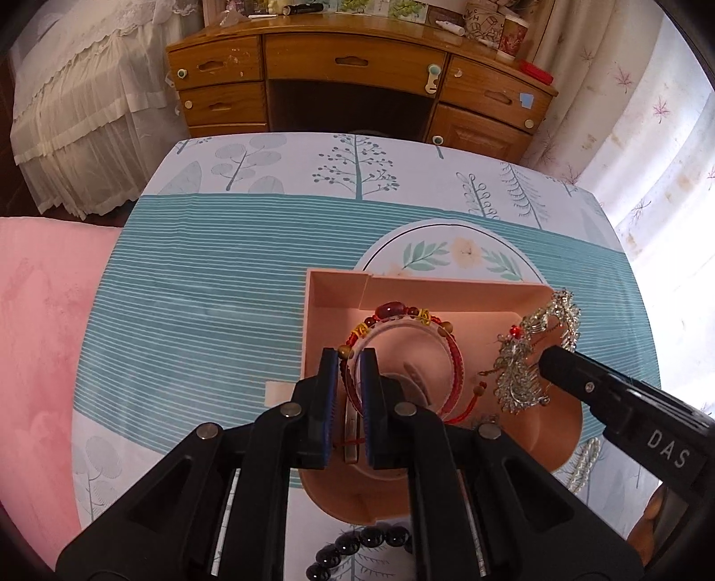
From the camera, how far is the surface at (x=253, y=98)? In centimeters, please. 67.4 centimeters
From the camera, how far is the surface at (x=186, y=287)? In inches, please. 7.4 inches
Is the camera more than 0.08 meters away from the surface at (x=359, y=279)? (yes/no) Yes
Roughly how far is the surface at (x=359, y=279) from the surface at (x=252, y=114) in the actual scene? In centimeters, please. 84.9 centimeters
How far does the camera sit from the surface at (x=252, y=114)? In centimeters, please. 72.9 centimeters
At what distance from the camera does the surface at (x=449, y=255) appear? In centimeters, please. 22.2 centimeters
